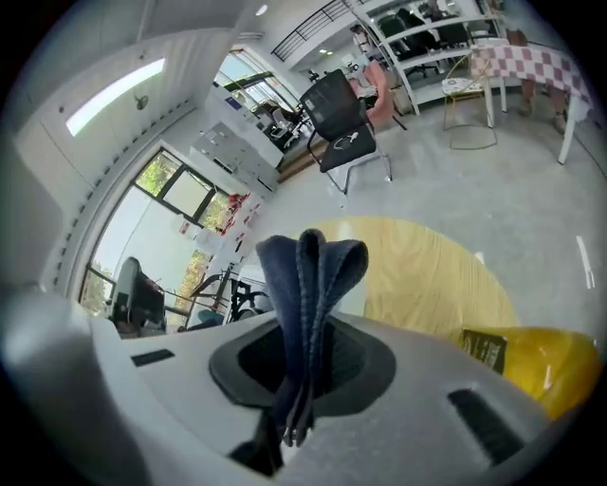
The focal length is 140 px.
In this picture, how far from the camera is the spot at pixel (241, 236)? (Unit: centimetres) A rough figure will do. Leave out the unit. -> 259
In this picture, how far from the camera is the spot at pixel (237, 125)? (Unit: centimetres) A rough figure will do. Leave out the unit. -> 293
In this picture, how far from the camera is the spot at pixel (231, 256)? (Unit: centimetres) A rough figure will do. Leave out the unit. -> 249
In this picture, how far from the camera is the spot at pixel (414, 149)? (Unit: centimetres) A rough figure will do. Leave out the unit. -> 105
In this picture, how far from the camera is the spot at pixel (221, 117)? (Unit: centimetres) A rough figure will do. Leave out the unit. -> 263
In this picture, how far from the camera is the spot at pixel (180, 212)? (Unit: centimetres) A rough figure will do. Leave out the unit. -> 237
What is the depth value of the spot at pixel (394, 161)? (Unit: centimetres) A rough figure will do. Leave out the unit. -> 117
How long would a straight line from the spot at pixel (241, 236) to the spot at pixel (394, 161) be? (Unit: centimetres) A rough figure will do. Leave out the unit. -> 261
